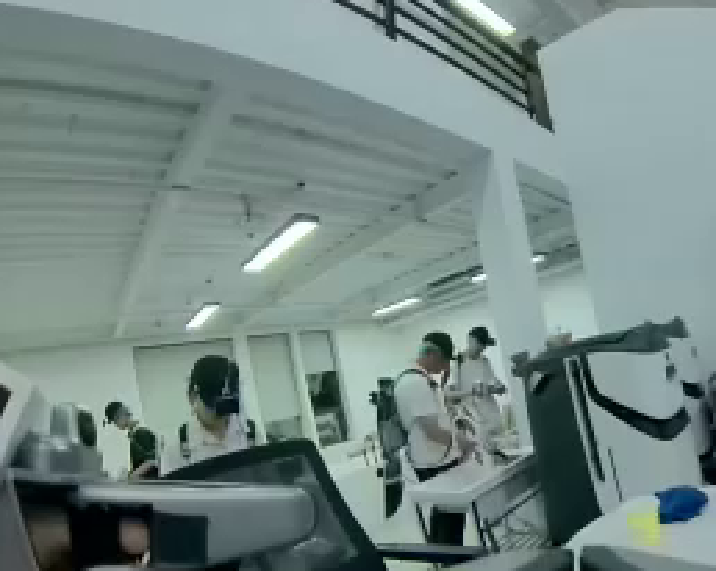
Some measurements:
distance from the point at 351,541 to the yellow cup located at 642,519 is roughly 0.70 m
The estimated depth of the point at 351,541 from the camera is 0.97 m.
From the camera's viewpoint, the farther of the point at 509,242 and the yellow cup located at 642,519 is the point at 509,242.
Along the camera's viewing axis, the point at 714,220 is 1.96 m out.
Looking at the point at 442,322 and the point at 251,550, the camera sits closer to the point at 251,550.
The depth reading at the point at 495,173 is 2.44 m.
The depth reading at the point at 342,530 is 0.99 m.
